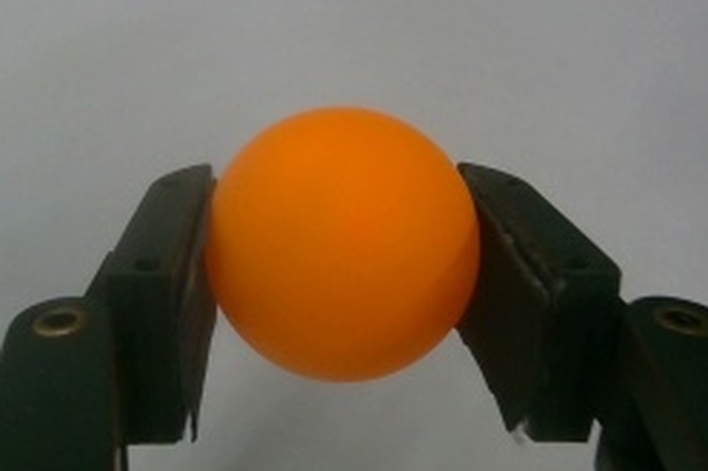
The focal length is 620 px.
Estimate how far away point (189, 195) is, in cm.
8.9
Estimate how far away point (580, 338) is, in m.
0.07
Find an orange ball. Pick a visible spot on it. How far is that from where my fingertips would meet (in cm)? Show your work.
Where the fingertips would meet: at (327, 218), depth ≈ 11.4 cm
Orange ball: at (344, 238), depth ≈ 6.7 cm
Ahead = object depth − fingertip depth = 6.7 − 11.4 = -4.7 cm
Right of the fingertips ≈ -0.2 cm
Down from the fingertips ≈ -0.1 cm
Total distance = √(ahead² + right² + down²) = √((-4.7)² + (-0.2)² + (-0.1)²) = 4.7 cm
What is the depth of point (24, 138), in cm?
18.6
